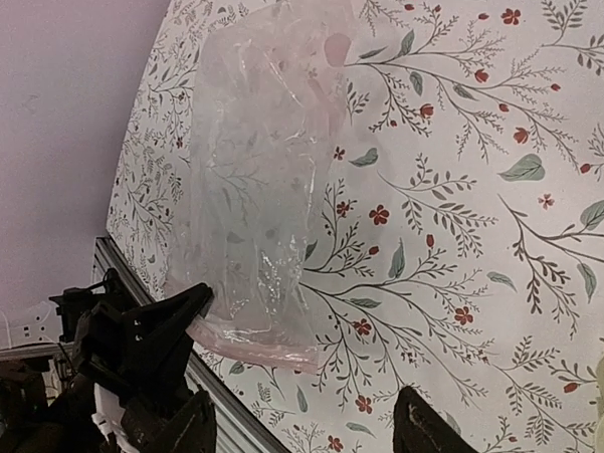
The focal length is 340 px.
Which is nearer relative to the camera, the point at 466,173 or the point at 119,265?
the point at 466,173

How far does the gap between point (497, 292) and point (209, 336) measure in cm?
21.0

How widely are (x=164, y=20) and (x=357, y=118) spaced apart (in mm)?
508

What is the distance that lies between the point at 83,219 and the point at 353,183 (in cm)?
64.6

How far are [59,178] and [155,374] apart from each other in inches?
23.16

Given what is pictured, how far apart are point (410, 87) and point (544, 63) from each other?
4.41 inches

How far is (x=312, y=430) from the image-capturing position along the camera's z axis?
0.310 meters

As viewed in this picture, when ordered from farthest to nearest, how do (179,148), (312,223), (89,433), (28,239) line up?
(28,239)
(179,148)
(312,223)
(89,433)

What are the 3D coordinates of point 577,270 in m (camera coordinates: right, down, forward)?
(0.185, 0.029, 0.177)

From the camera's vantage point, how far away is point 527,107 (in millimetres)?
198

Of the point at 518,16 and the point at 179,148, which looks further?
the point at 179,148

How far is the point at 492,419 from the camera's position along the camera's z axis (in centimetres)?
20.4

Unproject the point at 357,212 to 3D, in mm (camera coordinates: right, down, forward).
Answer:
(47, -12, 287)

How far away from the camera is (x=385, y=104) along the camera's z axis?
271 millimetres

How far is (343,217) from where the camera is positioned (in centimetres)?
29.6

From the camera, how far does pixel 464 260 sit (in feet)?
0.752

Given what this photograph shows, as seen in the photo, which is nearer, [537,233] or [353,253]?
[537,233]

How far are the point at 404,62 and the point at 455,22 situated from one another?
5.8 centimetres

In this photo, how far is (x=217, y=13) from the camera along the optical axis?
431mm

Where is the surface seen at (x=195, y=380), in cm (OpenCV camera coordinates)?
(-15.2, 21.9, 43.9)

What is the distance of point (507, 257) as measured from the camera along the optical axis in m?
0.210

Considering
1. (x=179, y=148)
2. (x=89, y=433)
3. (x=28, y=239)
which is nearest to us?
(x=89, y=433)

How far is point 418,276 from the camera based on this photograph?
0.252m
